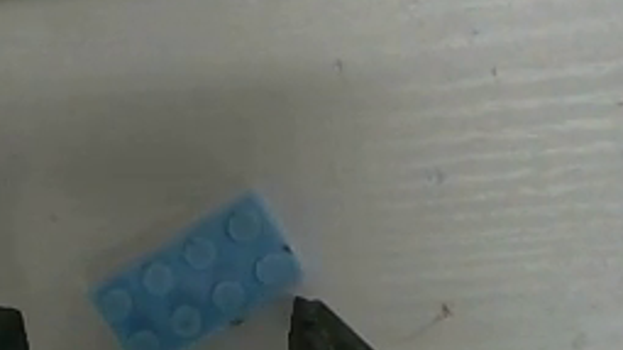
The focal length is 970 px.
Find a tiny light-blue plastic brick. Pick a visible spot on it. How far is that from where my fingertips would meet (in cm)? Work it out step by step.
Where the fingertips would meet: at (156, 325), depth ≈ 14.9 cm
Tiny light-blue plastic brick: at (225, 265), depth ≈ 15.4 cm
Ahead = object depth − fingertip depth = 15.4 − 14.9 = 0.5 cm
Right of the fingertips ≈ 1.1 cm
Down from the fingertips ≈ -0.9 cm
Distance = √(ahead² + right² + down²) = √(0.5² + 1.1² + (-0.9)²) = 1.5 cm
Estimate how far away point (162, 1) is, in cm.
14.8
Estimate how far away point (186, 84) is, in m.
0.150
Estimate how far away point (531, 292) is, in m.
0.150
